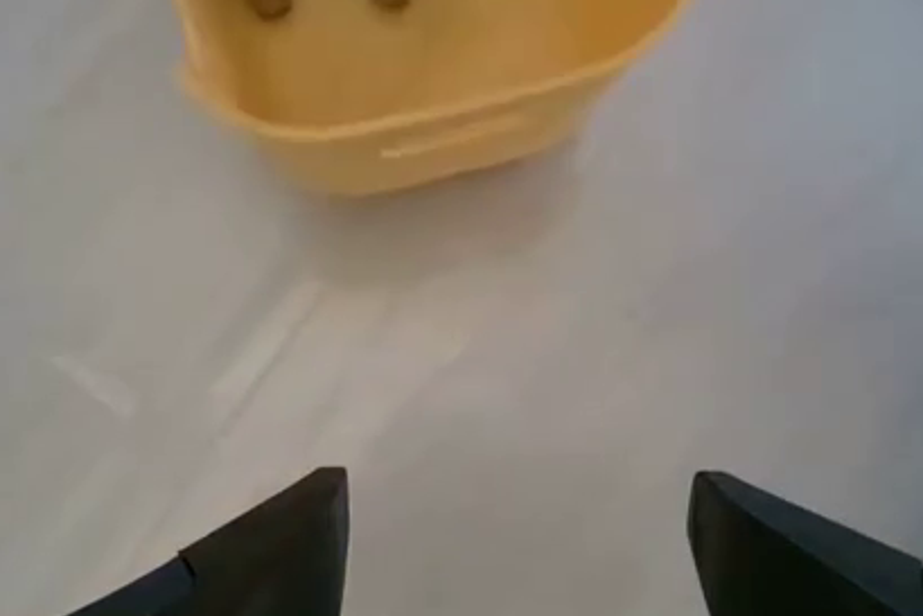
pre-approach gripper alignment for the orange tray at <436, 62>: left by 9mm and up by 67mm
end effector approach distance the orange tray at <436, 62>: 113mm
